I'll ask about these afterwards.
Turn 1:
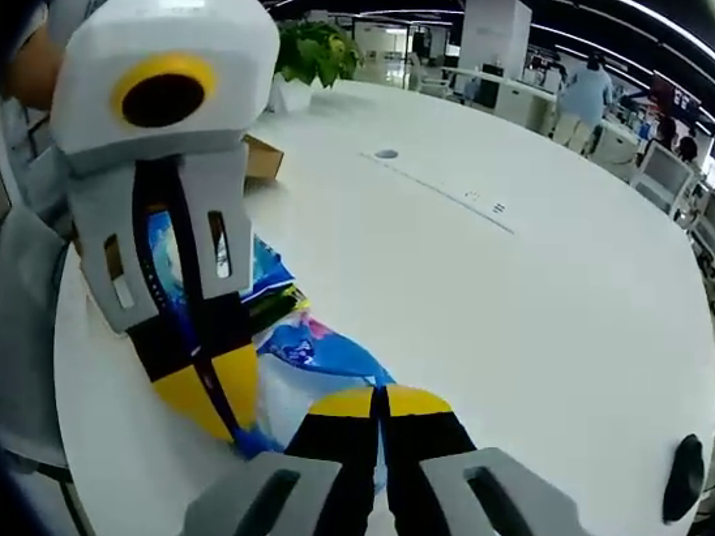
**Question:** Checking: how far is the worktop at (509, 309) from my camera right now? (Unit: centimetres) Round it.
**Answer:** 22 centimeters

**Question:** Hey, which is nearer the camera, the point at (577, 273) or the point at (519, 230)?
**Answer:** the point at (577, 273)

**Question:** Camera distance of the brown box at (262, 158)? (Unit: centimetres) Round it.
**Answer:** 32 centimeters

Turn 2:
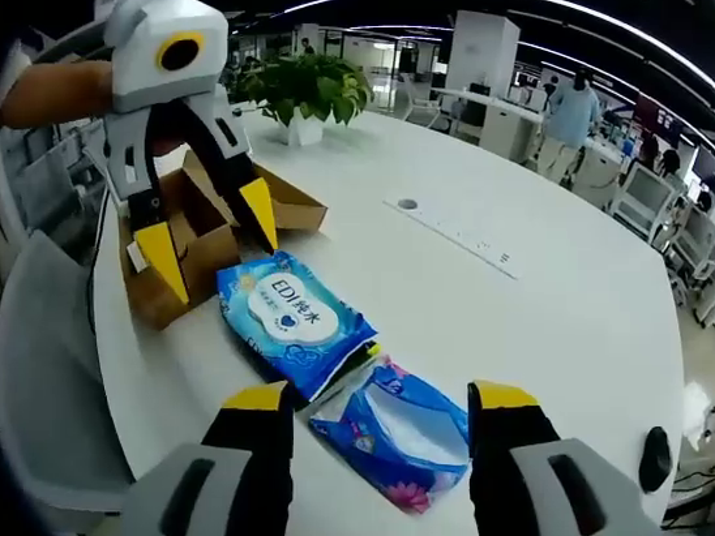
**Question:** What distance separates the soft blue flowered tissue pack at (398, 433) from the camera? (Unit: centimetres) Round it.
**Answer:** 18 centimeters

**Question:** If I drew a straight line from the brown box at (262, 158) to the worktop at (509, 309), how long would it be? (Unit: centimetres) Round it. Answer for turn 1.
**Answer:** 33 centimeters

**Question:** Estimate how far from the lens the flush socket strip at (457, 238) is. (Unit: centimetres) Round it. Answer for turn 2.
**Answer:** 45 centimeters

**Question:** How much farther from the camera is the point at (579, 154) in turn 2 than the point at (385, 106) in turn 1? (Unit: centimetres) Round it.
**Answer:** 114 centimeters

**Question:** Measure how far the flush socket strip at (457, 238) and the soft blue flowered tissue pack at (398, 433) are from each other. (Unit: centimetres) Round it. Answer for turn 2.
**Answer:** 35 centimeters

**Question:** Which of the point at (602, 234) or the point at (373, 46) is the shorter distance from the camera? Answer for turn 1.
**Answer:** the point at (602, 234)

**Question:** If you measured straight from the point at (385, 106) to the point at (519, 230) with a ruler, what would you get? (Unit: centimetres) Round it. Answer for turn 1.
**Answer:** 61 centimeters

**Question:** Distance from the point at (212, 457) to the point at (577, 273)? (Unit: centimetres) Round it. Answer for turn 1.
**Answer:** 40 centimeters

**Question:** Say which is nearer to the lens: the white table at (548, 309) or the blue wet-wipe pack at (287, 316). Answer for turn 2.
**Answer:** the blue wet-wipe pack

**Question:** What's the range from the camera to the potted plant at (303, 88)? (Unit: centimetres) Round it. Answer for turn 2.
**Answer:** 60 centimeters

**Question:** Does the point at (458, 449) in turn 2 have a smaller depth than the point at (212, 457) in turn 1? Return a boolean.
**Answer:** false

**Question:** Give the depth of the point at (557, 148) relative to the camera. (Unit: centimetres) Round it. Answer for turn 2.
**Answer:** 186 centimeters

